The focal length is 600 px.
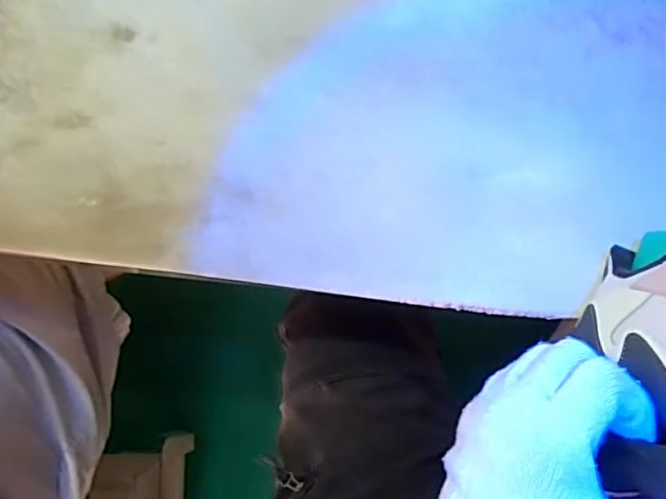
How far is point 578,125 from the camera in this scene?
39.7cm

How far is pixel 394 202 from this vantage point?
0.40 meters

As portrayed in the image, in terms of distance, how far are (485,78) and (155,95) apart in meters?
0.22

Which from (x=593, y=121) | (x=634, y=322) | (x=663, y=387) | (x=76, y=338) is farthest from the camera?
(x=76, y=338)

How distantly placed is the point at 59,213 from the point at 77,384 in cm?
28.9

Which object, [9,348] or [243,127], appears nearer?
[243,127]

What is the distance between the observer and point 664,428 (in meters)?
0.27

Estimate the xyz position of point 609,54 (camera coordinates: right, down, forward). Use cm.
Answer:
(18.9, -13.3, 39.7)

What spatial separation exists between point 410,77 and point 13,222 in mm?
284

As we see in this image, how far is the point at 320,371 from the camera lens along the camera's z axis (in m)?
0.53

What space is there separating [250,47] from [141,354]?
0.73 meters

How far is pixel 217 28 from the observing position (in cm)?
42.8

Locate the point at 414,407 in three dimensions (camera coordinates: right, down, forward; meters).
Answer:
(0.073, 0.140, 0.515)

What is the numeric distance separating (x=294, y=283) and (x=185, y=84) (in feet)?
0.50

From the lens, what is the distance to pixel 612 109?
395 millimetres

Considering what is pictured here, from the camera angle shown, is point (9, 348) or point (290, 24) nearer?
point (290, 24)

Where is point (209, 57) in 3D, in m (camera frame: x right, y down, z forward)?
(-0.082, -0.129, 0.425)

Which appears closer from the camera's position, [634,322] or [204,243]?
[634,322]

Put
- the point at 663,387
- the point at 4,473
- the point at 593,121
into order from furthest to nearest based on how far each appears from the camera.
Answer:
1. the point at 4,473
2. the point at 593,121
3. the point at 663,387

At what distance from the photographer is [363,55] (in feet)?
1.36

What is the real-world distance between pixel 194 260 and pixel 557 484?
26.3 cm

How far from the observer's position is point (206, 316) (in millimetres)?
1160

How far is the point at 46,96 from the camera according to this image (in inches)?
17.12
